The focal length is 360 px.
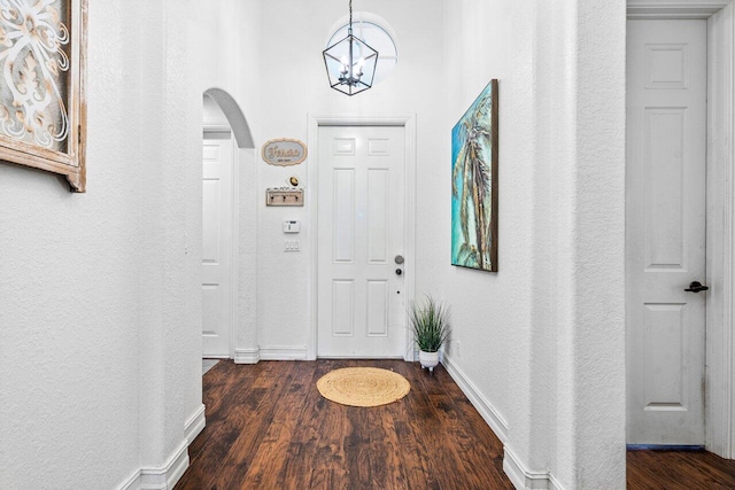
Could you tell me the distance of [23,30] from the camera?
3.42 ft

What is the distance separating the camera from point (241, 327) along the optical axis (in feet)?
10.8

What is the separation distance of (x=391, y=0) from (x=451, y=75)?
40.2 inches

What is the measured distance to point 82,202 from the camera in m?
1.29

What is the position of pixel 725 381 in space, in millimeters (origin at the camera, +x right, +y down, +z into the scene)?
(1820, 695, 1849)

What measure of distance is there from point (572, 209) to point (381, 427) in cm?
162

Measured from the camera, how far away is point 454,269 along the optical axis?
2.98 metres

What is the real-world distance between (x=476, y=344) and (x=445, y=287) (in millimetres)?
823

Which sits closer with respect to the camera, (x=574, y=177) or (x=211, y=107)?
(x=574, y=177)

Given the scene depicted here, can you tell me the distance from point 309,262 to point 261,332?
2.61 ft

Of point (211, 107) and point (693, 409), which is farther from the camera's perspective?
point (211, 107)

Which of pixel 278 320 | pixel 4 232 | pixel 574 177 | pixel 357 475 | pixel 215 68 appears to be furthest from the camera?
pixel 278 320

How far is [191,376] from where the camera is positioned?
1996 mm

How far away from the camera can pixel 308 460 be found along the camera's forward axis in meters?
1.85

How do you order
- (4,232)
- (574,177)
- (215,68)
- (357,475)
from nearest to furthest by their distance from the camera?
(4,232)
(574,177)
(357,475)
(215,68)

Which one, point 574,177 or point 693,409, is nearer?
point 574,177

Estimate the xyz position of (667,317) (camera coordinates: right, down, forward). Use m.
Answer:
(1.61, 0.39, 1.94)

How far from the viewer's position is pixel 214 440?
2035 millimetres

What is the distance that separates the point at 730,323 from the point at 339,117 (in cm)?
306

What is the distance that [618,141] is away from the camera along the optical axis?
142 cm

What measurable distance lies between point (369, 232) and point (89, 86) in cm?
244

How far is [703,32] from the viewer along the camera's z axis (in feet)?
6.40

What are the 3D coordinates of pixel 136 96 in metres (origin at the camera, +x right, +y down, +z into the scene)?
(-1.01, -0.65, 1.59)
